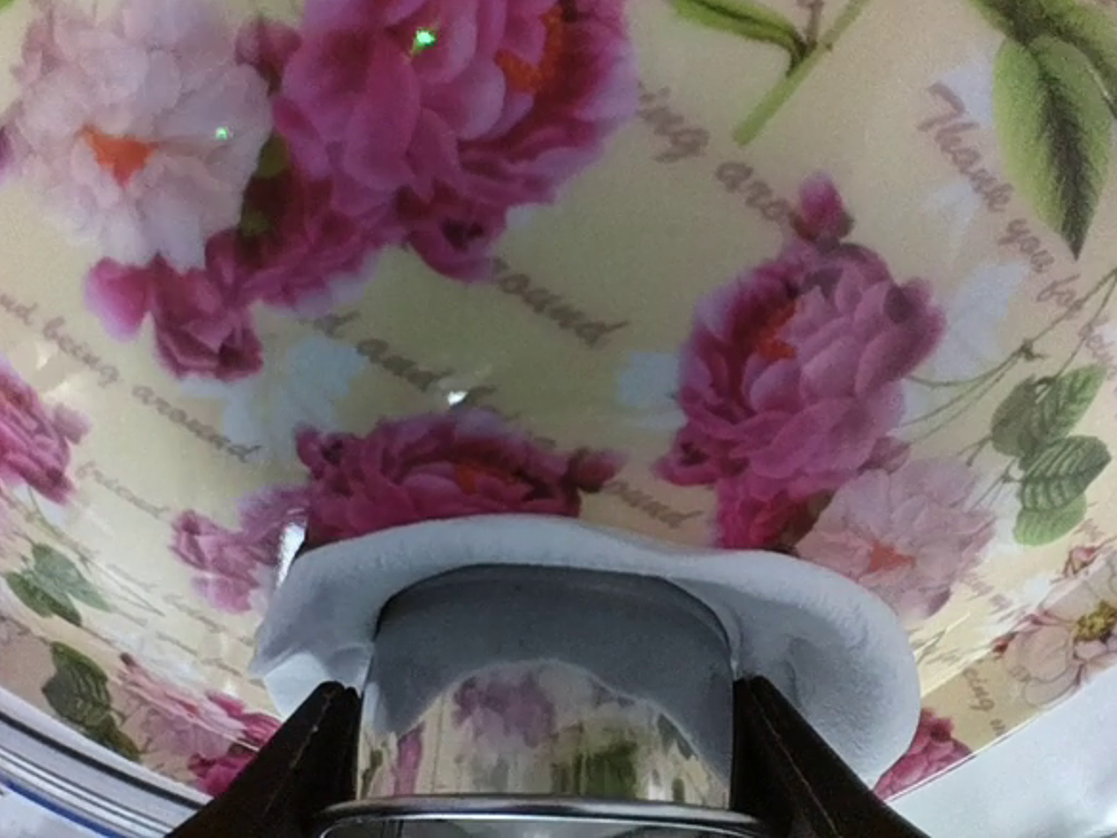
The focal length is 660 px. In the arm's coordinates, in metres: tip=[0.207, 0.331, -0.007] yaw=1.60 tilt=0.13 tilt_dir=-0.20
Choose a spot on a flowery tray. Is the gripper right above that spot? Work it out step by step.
Flowery tray: at (723, 234)
Spot straight below the gripper: (565, 690)
Gap right in the image ≈ 0.013 m
Gap up in the image ≈ 0.076 m
Image right, in the arm's axes = (cos(yaw), sin(yaw)) = (cos(1.60), sin(1.60)) = (-0.029, 1.000)
Image up, in the arm's axes = (-sin(yaw), cos(yaw)) = (-1.000, -0.029)
Move = gap right × image right + gap up × image up = 0.013 × (-0.029, 1.000) + 0.076 × (-1.000, -0.029) = (-0.076, 0.011) m
Target = tip + move = (0.207, 0.331) + (-0.076, 0.011) = (0.131, 0.342) m
Length of the move = √((-0.076)² + 0.011²) = 0.077 m
Lined up (within 0.02 m)? 0.077 ≥ 0.02, so no
